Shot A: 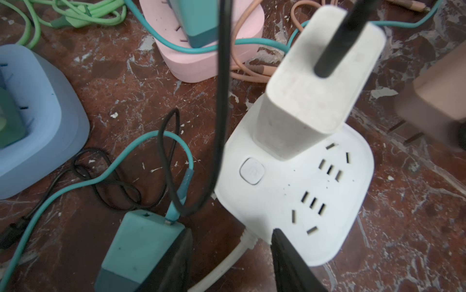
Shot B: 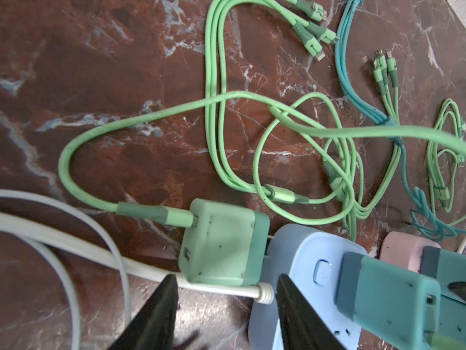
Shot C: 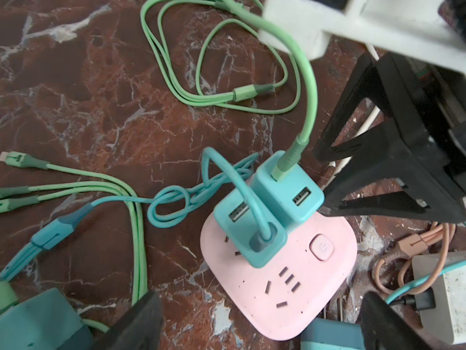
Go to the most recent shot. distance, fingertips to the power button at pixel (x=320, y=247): 9.7 cm
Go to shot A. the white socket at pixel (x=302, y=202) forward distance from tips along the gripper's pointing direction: 1.9 cm
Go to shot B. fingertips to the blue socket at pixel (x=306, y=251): 6.6 cm
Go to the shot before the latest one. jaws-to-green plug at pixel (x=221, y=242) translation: 0.2 cm left, 0.9 cm up, 1.9 cm forward
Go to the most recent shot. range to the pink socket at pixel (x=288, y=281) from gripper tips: 8.4 cm
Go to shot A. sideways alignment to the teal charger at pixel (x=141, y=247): 5.8 cm left
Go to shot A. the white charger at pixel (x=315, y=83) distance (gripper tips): 8.6 cm
